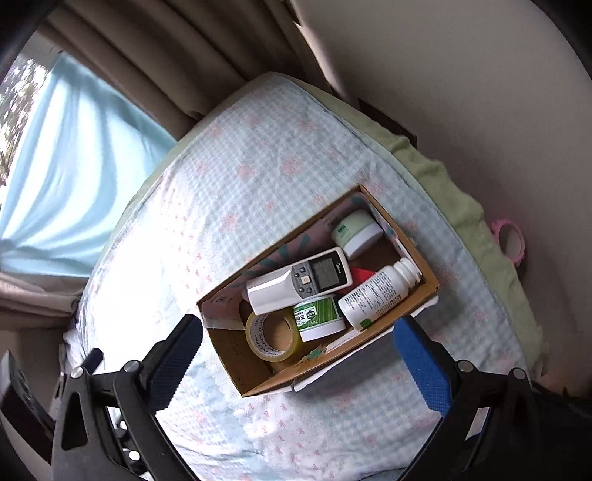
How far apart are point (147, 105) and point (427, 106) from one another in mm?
784

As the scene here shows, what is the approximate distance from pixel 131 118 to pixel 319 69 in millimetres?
739

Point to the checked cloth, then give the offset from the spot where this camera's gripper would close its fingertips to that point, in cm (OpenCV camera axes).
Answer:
(259, 163), offset (-8.1, -23.0, 33.6)

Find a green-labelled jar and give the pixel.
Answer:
(318, 318)

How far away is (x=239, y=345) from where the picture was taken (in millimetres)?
359

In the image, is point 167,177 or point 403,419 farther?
point 167,177

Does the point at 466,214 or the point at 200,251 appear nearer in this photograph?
the point at 466,214

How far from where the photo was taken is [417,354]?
0.084 m

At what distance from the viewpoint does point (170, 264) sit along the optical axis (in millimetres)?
520

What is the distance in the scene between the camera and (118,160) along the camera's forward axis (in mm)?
692

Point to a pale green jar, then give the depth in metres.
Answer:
[357,231], 0.299 metres

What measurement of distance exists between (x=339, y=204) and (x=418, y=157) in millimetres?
223

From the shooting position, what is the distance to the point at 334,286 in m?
0.307

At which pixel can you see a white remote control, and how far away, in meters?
(300, 282), 0.321 meters

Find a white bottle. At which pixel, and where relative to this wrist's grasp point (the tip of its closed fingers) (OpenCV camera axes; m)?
(377, 293), offset (0.095, 0.012, 0.125)

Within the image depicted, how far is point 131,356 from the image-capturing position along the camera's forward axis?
53.9cm

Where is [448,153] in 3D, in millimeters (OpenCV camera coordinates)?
(382, -247, 438)

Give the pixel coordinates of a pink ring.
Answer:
[511,244]

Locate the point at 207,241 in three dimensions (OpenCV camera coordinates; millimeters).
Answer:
(-198, -23, 481)

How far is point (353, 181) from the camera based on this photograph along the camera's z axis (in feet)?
1.229

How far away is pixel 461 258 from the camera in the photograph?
28.9 centimetres

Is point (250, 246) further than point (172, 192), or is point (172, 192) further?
point (172, 192)

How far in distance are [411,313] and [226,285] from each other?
0.845 feet
